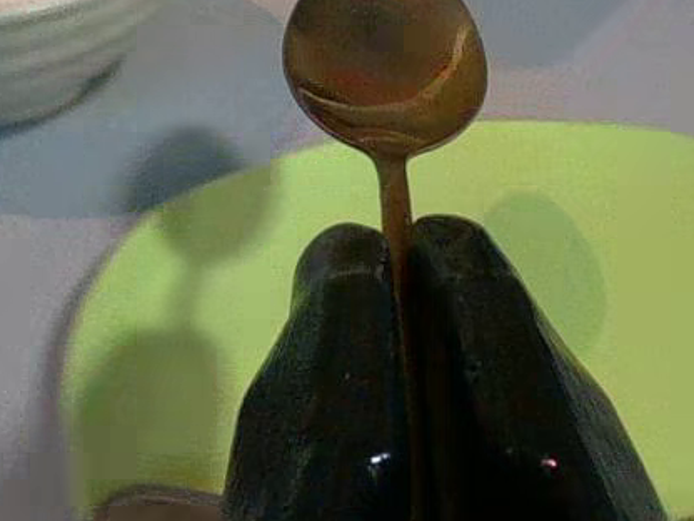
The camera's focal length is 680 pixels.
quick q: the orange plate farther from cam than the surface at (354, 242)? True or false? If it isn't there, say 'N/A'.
N/A
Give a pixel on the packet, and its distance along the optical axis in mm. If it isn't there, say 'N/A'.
N/A
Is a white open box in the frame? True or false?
False
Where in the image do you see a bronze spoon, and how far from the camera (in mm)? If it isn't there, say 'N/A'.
(384, 44), 125mm
